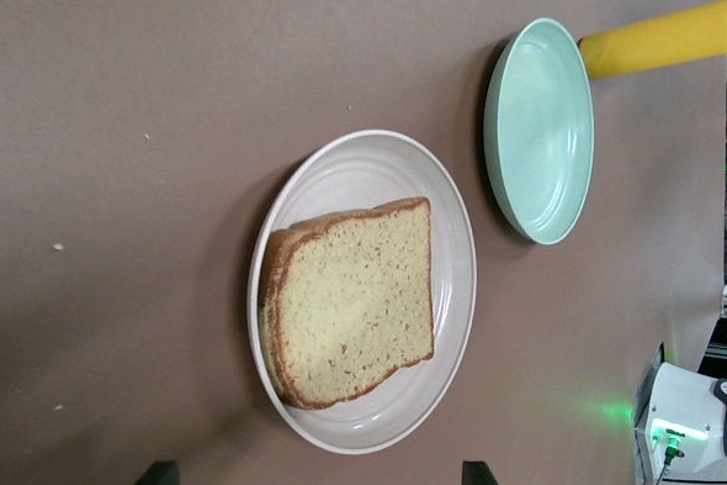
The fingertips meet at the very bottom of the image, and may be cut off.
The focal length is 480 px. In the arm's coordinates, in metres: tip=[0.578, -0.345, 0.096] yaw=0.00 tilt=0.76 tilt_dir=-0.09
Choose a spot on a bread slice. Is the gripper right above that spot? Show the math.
Bread slice: pixel (346, 307)
Spot straight below the gripper: (188, 393)
Gap right in the picture ≈ 0.088 m
Gap up in the picture ≈ 0.034 m
Picture right, in the arm's axes = (cos(yaw), sin(yaw)) = (cos(0.00), sin(0.00)) = (1.000, 0.000)
Picture up, in the arm's axes = (-sin(yaw), cos(yaw)) = (0.000, 1.000)
Move = gap right · picture right + gap up · picture up = 0.088 · (1.000, 0.000) + 0.034 · (0.000, 1.000) = (0.088, 0.034) m
New position = tip + move = (0.578, -0.345) + (0.088, 0.034) = (0.666, -0.311) m
Distance to move = √(0.088² + 0.034²) = 0.094 m
Lined up (within 0.02 m)? 0.094 ≥ 0.02, so no
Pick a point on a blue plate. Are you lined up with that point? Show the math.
Blue plate: pixel (539, 130)
Spot straight below the gripper: (188, 393)
Gap right in the picture ≈ 0.365 m
Gap up in the picture ≈ 0.166 m
Picture right, in the arm's axes = (cos(yaw), sin(yaw)) = (cos(0.00), sin(0.00)) = (1.000, 0.000)
Picture up, in the arm's axes = (-sin(yaw), cos(yaw)) = (0.000, 1.000)
Move = gap right · picture right + gap up · picture up = 0.365 · (1.000, 0.000) + 0.166 · (0.000, 1.000) = (0.365, 0.166) m
New position = tip + move = (0.578, -0.345) + (0.365, 0.166) = (0.943, -0.179) m
Distance to move = √(0.365² + 0.166²) = 0.401 m
Lined up (within 0.02 m)? 0.401 ≥ 0.02, so no
